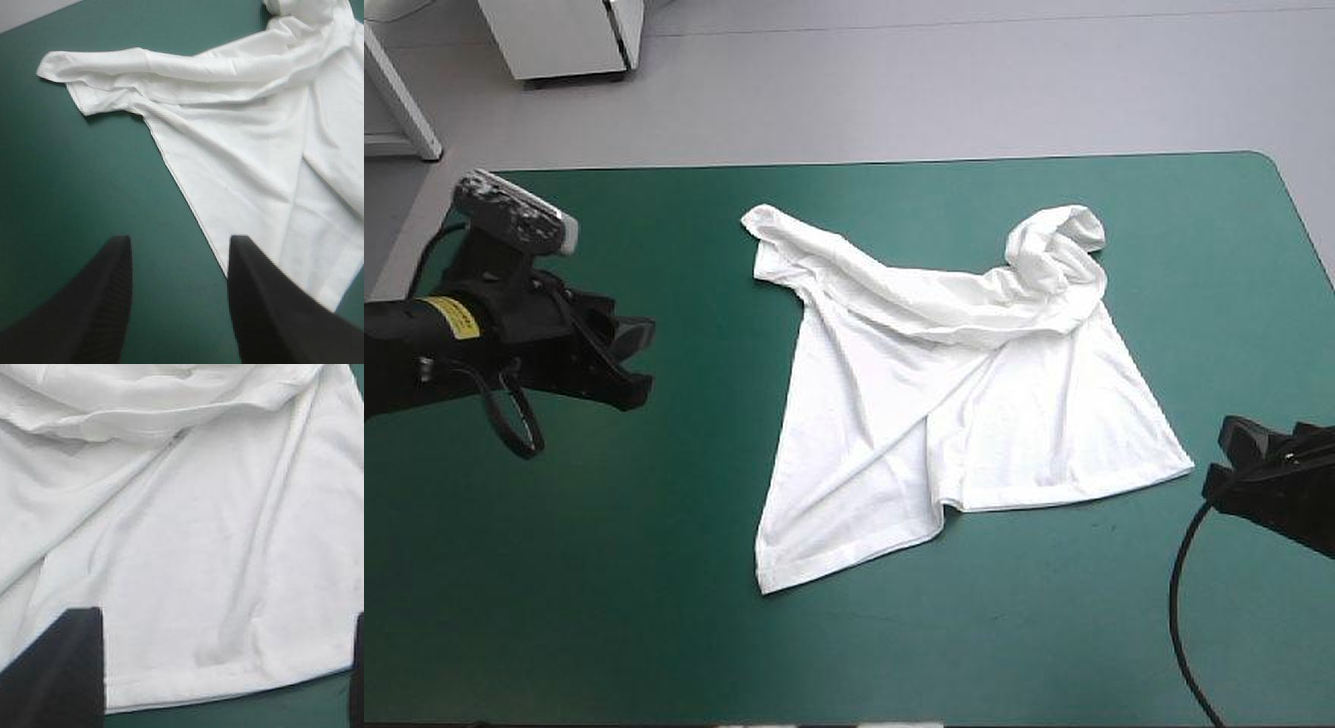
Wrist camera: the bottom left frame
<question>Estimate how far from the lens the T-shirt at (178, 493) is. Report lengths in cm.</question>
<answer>52.3 cm</answer>
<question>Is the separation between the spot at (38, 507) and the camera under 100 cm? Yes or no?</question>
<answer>yes</answer>
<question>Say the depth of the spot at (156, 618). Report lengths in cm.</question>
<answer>47.9 cm</answer>
